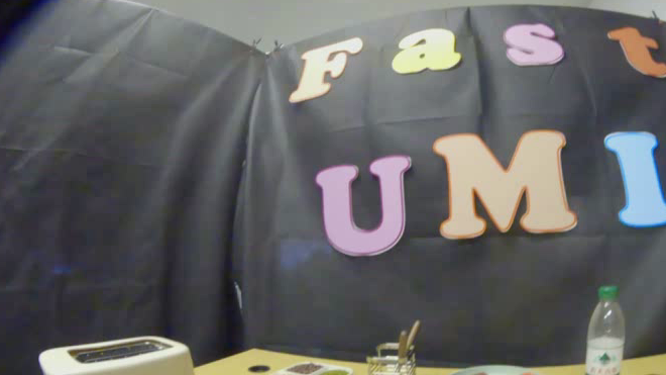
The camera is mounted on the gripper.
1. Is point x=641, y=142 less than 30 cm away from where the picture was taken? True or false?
false
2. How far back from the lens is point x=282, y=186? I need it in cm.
around 122.0 cm
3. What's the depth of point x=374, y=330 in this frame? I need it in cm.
around 88.2 cm
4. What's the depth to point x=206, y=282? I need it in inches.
around 40.9 in
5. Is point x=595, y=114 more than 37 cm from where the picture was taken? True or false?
true
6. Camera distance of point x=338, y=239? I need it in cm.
around 104.0 cm
